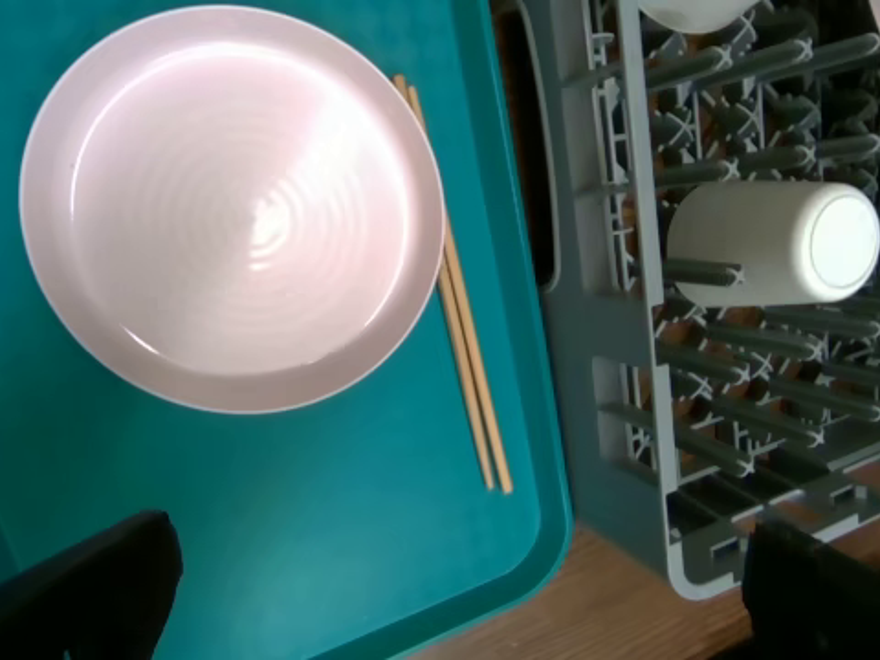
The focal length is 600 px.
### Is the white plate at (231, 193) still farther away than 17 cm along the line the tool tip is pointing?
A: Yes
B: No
A

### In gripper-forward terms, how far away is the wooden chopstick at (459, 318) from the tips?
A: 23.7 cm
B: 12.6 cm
A

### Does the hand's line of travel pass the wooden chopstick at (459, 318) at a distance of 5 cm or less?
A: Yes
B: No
B

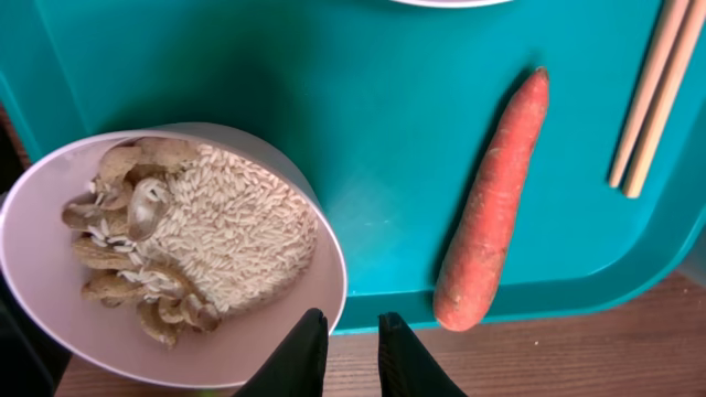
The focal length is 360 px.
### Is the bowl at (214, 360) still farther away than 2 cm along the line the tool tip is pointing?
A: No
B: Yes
B

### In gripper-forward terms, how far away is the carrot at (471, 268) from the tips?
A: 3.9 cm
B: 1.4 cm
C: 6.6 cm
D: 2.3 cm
C

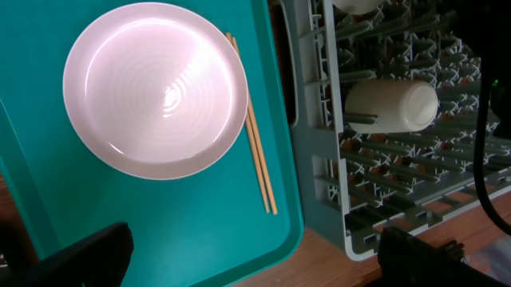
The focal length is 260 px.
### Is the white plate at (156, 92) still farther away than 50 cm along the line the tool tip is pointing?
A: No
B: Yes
A

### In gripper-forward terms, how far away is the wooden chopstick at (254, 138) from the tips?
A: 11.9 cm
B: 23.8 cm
B

